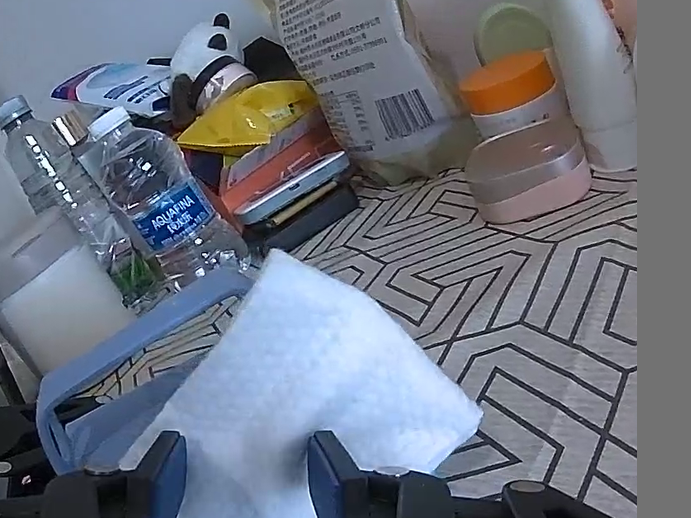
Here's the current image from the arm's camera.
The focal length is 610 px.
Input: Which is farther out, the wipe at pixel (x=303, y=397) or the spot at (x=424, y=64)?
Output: The spot at (x=424, y=64).
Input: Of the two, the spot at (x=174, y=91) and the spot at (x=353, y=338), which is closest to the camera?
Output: The spot at (x=353, y=338).
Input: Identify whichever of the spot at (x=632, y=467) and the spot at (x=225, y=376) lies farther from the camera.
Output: The spot at (x=632, y=467).
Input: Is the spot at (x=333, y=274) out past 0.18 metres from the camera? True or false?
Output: True.
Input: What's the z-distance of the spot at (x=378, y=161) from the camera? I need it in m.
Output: About 0.460 metres.
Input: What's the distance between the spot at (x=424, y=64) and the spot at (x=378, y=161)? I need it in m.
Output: About 0.088 metres.
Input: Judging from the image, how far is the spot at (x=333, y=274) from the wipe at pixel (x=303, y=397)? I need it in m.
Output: About 0.254 metres.
